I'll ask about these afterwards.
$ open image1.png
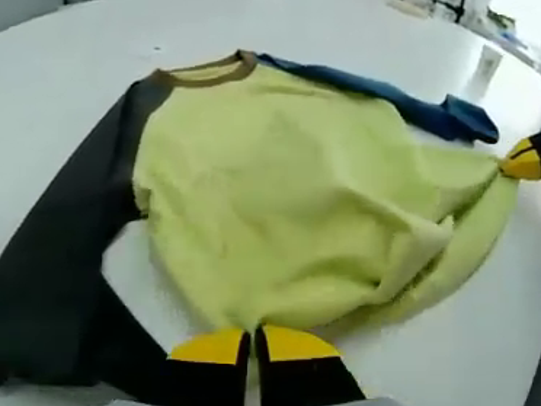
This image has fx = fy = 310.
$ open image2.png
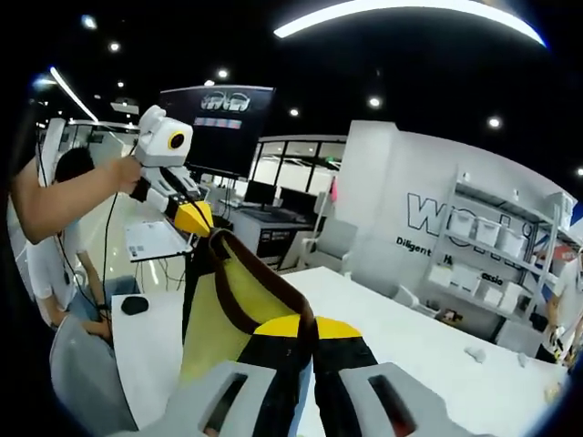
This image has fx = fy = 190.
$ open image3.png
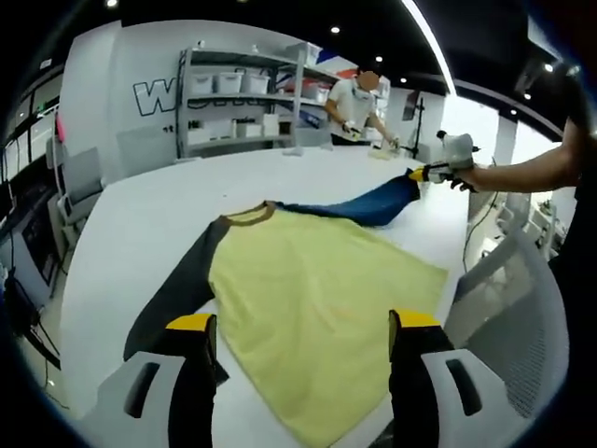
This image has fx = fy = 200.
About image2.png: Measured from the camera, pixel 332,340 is 7.7 cm away.
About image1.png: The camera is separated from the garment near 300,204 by 19.0 cm.
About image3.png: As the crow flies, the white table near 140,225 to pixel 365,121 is 194.6 cm.
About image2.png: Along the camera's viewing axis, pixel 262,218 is 241.4 cm out.
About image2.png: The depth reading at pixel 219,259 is 17.5 cm.
